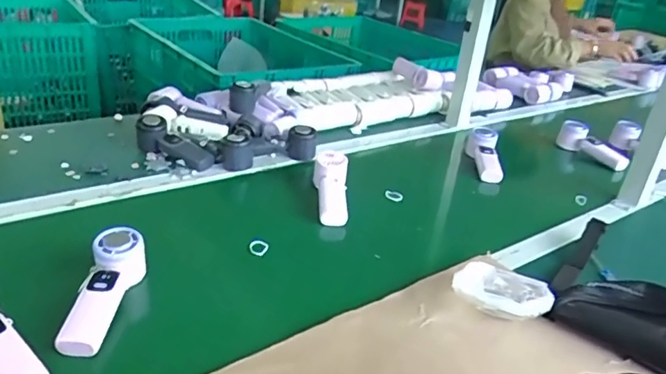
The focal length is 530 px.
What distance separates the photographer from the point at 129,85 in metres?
1.823

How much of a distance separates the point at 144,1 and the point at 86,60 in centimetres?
68.4

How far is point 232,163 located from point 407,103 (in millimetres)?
505

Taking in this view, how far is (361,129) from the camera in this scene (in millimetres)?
1190

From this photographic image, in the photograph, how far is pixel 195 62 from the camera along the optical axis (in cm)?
133.4

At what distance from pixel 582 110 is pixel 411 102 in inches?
28.82

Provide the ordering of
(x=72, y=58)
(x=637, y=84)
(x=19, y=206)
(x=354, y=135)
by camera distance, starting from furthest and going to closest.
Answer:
(x=637, y=84), (x=72, y=58), (x=354, y=135), (x=19, y=206)

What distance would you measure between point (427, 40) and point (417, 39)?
0.042 metres

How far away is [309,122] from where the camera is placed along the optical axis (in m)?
1.136

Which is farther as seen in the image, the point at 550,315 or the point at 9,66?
the point at 9,66

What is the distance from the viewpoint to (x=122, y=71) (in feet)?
5.961

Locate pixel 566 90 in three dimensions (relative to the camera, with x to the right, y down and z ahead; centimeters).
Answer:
(72.9, -30.1, 167.0)

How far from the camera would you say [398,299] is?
25.76 inches

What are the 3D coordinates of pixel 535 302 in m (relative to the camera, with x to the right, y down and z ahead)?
(0.244, 0.138, 0.643)

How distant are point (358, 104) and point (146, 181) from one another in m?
0.531

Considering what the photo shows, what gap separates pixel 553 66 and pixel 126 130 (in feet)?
5.221

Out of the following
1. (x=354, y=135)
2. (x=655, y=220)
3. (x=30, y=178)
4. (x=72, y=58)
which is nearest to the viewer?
(x=30, y=178)

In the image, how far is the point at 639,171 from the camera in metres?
1.141

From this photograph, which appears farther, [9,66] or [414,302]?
[9,66]

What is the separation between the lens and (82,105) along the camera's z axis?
162.8cm

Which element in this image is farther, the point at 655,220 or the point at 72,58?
the point at 72,58

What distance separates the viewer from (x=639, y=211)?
0.972 metres

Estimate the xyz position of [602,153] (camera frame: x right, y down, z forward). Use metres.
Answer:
(0.609, -0.075, 1.208)
